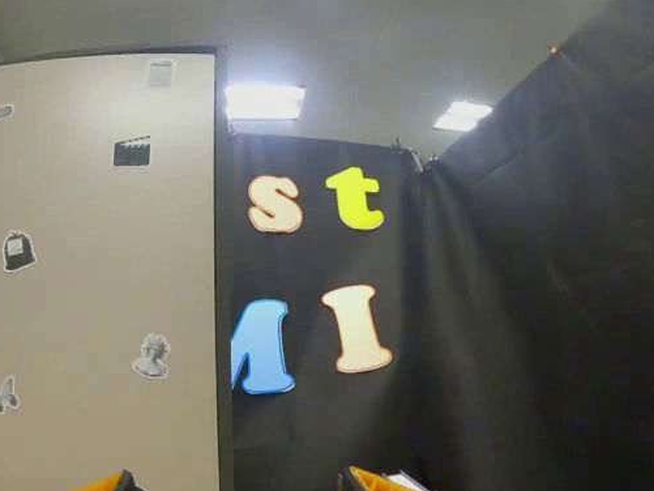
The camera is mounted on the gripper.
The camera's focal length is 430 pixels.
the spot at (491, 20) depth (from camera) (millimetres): 2049
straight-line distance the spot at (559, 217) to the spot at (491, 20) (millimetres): 1979
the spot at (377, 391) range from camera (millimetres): 1098
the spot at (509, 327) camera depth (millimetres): 964
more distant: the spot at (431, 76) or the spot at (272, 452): spot at (431, 76)
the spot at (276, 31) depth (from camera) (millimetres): 2256
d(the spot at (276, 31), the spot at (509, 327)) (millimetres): 2254
